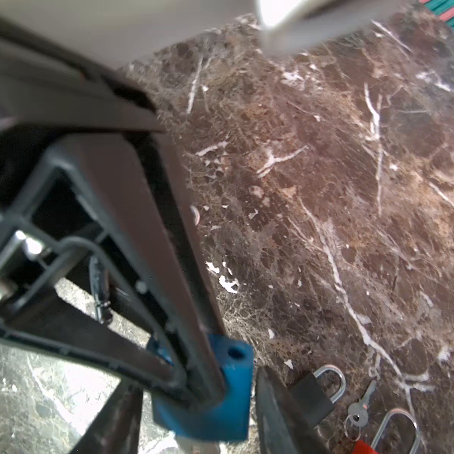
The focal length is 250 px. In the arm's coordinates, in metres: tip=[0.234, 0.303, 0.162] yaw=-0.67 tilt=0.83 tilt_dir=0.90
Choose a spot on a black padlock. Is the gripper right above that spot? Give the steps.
Black padlock: at (317, 405)
Where the gripper would land: (195, 381)
Gap right in the picture ≈ 0.103 m
Gap up in the picture ≈ -0.036 m
Picture right, in the arm's axes = (cos(yaw), sin(yaw)) = (cos(-0.67), sin(-0.67)) = (0.784, -0.621)
Picture up, in the arm's axes = (-sin(yaw), cos(yaw)) = (0.621, 0.784)
Move = gap right × picture right + gap up × picture up = 0.103 × (0.784, -0.621) + (-0.036) × (0.621, 0.784) = (0.058, -0.092) m
Target = tip + move = (0.234, 0.303) + (0.058, -0.092) = (0.292, 0.211) m
Distance to move = √(0.058² + (-0.092)²) = 0.109 m
Lined up (within 0.02 m)? 0.109 ≥ 0.02, so no
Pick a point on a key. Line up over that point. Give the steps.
Key: at (358, 417)
Where the gripper would land: (195, 381)
Gap right in the picture ≈ 0.140 m
Gap up in the picture ≈ -0.046 m
Picture right, in the arm's axes = (cos(yaw), sin(yaw)) = (cos(-0.67), sin(-0.67)) = (0.784, -0.621)
Picture up, in the arm's axes = (-sin(yaw), cos(yaw)) = (0.621, 0.784)
Move = gap right × picture right + gap up × picture up = 0.140 × (0.784, -0.621) + (-0.046) × (0.621, 0.784) = (0.081, -0.123) m
Target = tip + move = (0.234, 0.303) + (0.081, -0.123) = (0.315, 0.180) m
Distance to move = √(0.081² + (-0.123)²) = 0.147 m
Lined up before moving (within 0.02 m)? 0.147 ≥ 0.02, so no
